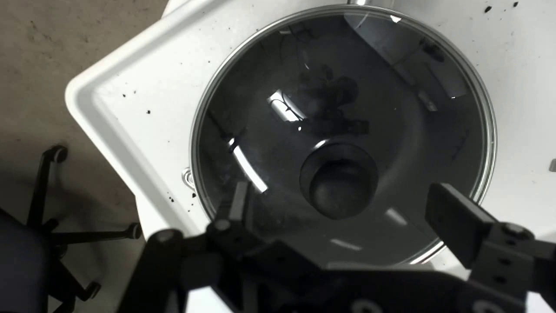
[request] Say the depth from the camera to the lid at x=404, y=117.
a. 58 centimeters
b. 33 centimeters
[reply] b
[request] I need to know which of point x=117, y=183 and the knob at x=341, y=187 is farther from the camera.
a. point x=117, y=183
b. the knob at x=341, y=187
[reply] a
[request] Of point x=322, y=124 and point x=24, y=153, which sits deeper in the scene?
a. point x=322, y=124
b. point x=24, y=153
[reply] b
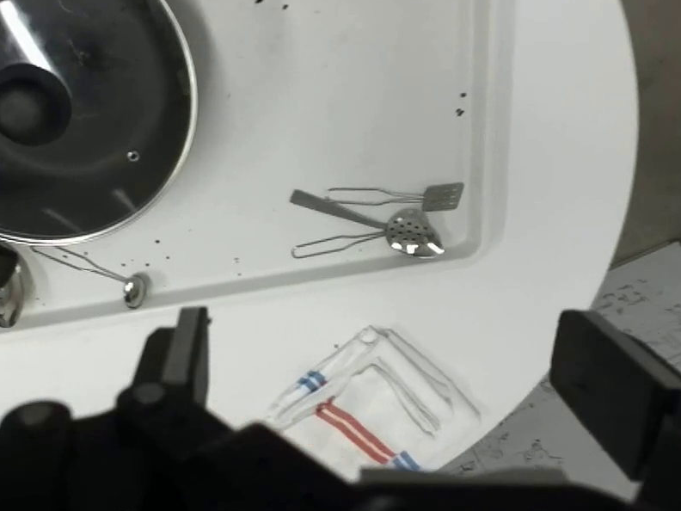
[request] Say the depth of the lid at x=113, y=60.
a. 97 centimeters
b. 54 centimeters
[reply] b
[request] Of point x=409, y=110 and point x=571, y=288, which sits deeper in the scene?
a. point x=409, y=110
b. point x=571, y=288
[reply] b
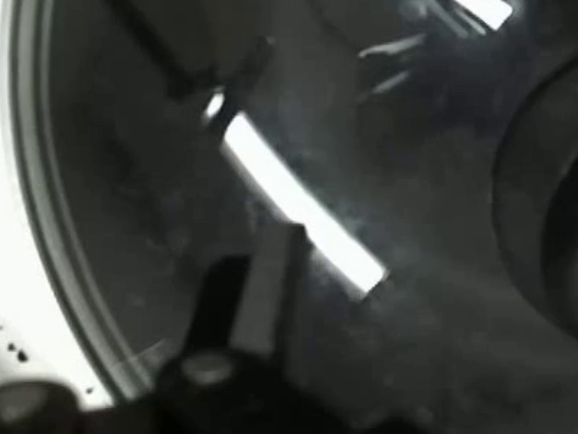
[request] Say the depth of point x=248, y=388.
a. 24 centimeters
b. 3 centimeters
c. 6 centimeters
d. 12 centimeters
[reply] d
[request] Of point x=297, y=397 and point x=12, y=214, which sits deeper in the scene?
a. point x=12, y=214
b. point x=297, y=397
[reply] a
